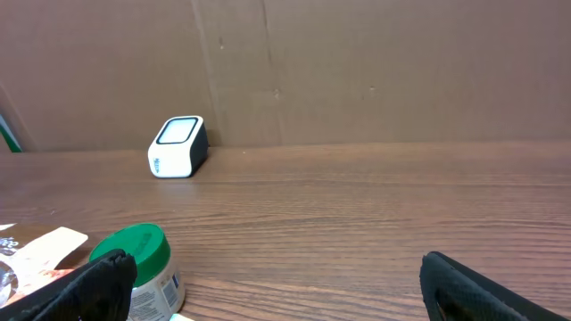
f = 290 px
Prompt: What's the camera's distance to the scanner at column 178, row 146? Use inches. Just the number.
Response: 21.6

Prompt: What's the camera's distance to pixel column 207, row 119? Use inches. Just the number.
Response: 26.5

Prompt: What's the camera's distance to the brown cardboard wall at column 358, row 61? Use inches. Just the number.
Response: 21.3

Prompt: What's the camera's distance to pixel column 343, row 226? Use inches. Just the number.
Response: 15.0

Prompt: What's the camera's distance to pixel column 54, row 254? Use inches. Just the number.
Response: 13.8

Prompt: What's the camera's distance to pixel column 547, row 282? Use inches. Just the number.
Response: 10.7

